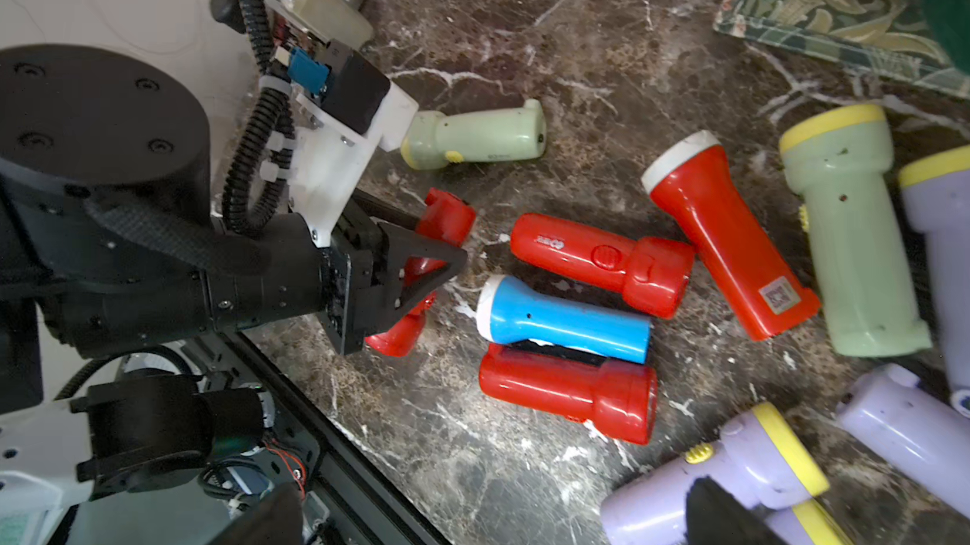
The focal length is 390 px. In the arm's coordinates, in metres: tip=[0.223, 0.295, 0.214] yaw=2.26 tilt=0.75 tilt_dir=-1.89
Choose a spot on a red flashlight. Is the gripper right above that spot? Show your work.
Red flashlight: at (689, 184)
Spot straight below the gripper: (615, 408)
Offset right in the picture ≈ 0.047 m
Offset up in the picture ≈ 0.123 m
Picture right, in the arm's axes = (cos(yaw), sin(yaw)) = (cos(2.26), sin(2.26)) = (-0.636, 0.772)
Picture up, in the arm's axes = (-sin(yaw), cos(yaw)) = (-0.772, -0.636)
Move = offset right × picture right + offset up × picture up = 0.047 × (-0.636, 0.772) + 0.123 × (-0.772, -0.636) = (-0.125, -0.042) m
Goal = tip + move = (0.223, 0.295) + (-0.125, -0.042) = (0.098, 0.253) m
Length of the move = √((-0.125)² + (-0.042)²) = 0.132 m
Lined up (within 0.02 m)? 0.132 ≥ 0.02, so no
